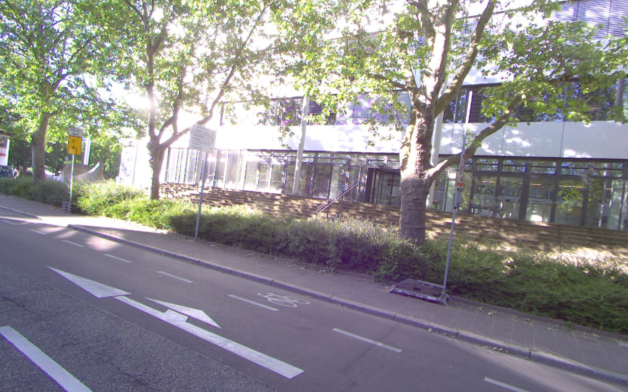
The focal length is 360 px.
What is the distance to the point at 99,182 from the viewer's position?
1797 centimetres

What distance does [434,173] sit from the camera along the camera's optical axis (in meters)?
8.69

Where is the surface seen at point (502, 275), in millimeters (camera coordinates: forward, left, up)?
(7440, -3894, -1596)

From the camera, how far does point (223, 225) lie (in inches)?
455

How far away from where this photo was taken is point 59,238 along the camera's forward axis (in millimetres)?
9163

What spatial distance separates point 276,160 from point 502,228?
2118 cm

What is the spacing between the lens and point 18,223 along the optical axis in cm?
1085

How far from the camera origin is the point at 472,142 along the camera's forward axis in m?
8.56

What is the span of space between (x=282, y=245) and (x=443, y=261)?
13.5 feet

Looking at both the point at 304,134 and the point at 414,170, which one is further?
the point at 304,134

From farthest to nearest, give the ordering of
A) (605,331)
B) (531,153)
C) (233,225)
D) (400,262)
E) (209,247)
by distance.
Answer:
(531,153), (233,225), (209,247), (400,262), (605,331)

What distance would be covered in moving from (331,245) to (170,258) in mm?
4083

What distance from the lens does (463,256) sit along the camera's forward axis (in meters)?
8.24

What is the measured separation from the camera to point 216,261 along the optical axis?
8683 mm

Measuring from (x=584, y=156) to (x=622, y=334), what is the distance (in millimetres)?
13864

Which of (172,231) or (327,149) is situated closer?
(172,231)

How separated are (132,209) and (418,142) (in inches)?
417

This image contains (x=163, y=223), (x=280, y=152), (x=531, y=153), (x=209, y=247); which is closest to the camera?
(x=209, y=247)

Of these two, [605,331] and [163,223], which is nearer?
[605,331]

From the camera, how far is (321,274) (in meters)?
8.52

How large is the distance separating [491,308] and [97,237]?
1075 centimetres

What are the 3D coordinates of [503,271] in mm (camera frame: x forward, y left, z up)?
(7632, -4014, -1537)

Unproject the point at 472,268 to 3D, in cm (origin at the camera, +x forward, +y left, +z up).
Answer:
(778, -342, -150)
